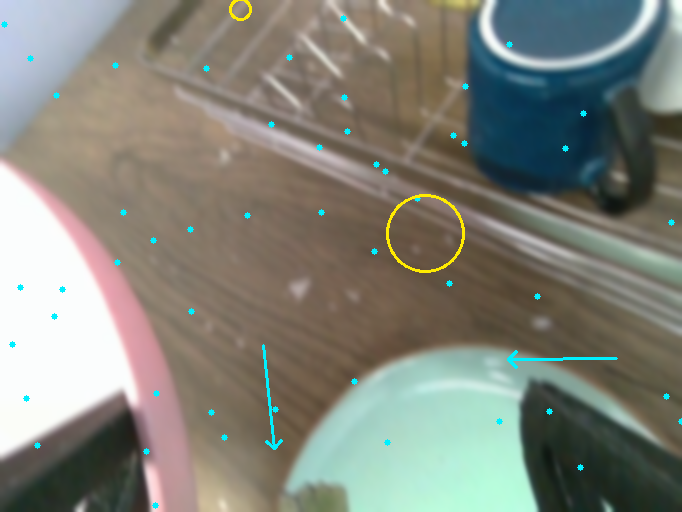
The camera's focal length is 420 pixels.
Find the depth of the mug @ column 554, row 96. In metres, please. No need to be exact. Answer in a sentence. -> That's 0.18 m.
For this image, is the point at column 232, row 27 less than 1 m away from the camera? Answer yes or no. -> Yes
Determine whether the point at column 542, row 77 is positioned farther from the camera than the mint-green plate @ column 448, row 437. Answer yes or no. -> No
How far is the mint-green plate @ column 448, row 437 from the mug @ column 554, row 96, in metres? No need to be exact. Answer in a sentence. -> That's roughly 0.17 m.
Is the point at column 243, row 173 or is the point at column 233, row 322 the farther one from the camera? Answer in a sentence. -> The point at column 243, row 173 is further.
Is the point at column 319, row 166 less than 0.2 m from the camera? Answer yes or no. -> No
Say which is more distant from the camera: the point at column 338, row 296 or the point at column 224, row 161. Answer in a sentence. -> It would be the point at column 224, row 161.
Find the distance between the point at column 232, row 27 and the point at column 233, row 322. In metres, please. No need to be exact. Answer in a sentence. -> It comes to 0.36 m.
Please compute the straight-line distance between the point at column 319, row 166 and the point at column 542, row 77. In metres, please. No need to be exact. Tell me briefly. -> About 0.20 m apart.
